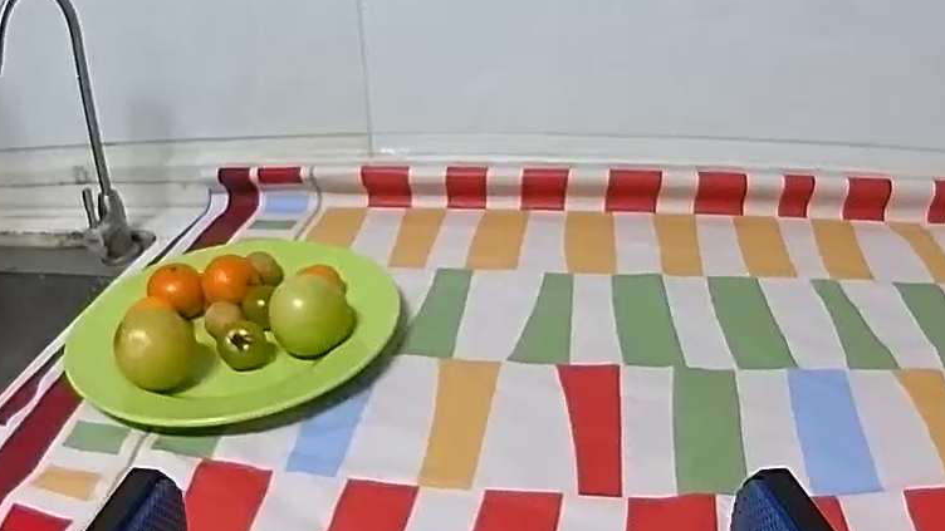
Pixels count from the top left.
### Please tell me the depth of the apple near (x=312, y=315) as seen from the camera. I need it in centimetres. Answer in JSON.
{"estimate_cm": 44.5}

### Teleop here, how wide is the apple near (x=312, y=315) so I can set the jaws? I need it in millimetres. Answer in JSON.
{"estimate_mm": 49}

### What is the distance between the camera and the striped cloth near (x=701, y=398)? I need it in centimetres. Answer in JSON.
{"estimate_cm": 41.1}

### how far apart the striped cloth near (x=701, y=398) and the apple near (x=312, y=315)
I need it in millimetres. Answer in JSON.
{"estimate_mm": 227}

